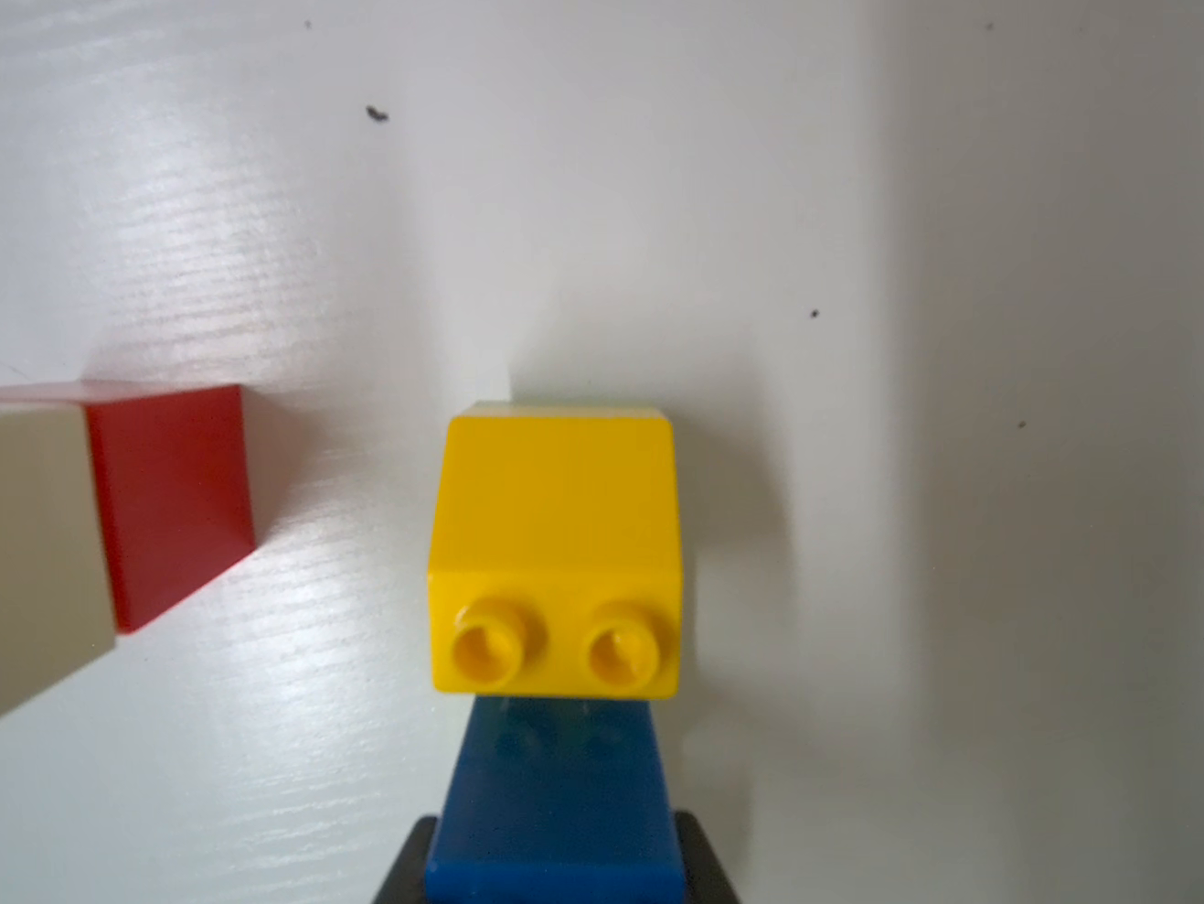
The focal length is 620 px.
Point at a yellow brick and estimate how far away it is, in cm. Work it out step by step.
Position in the image: (552, 511)
Endpoints: (430, 548), (681, 555)
Size in the image = √((681 - 430)² + (555 - 548)²) = 251 px
True size ≈ 3.1 cm
Depth = focal length × true size / size in the image = 620 × 3.1 / 251 = 7.7 cm
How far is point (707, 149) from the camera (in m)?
0.11
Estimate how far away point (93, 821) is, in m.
0.14
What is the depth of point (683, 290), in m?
0.11
